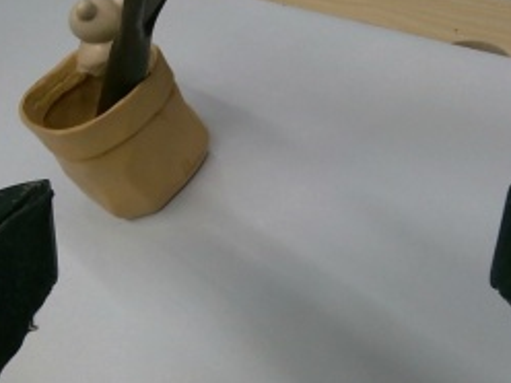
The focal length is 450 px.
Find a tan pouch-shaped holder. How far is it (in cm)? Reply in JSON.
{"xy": [130, 153], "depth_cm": 22.5}
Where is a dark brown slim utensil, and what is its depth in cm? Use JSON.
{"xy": [137, 38], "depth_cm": 18.4}
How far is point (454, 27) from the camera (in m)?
0.341
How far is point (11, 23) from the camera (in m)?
0.467
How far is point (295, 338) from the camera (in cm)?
19.7
